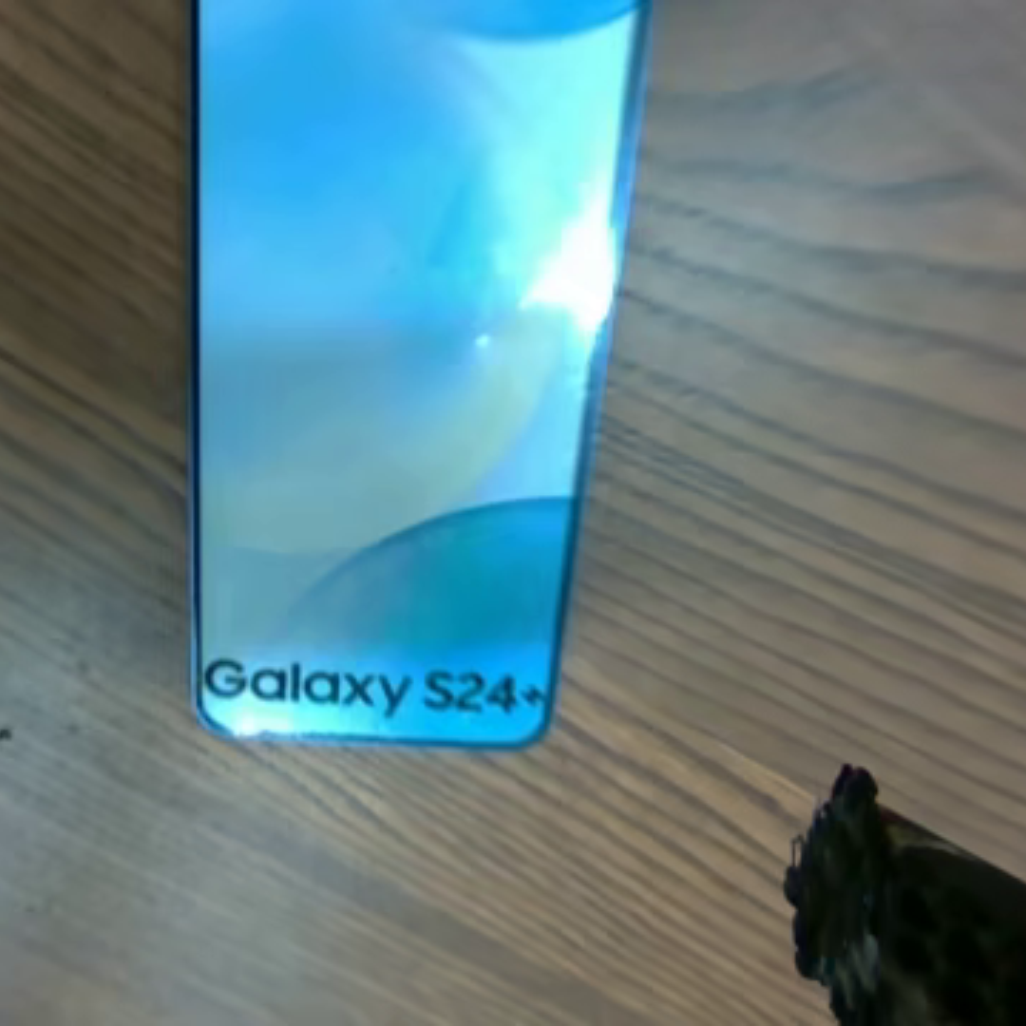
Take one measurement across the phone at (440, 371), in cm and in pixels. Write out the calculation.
True span ≈ 7.4 cm
Endpoints: (195, 370), (600, 373)
Span in pixels = √((600 - 195)² + (373 - 370)²) = 405 px
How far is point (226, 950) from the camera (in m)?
0.224
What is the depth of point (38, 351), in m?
0.175
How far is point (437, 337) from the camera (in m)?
0.166
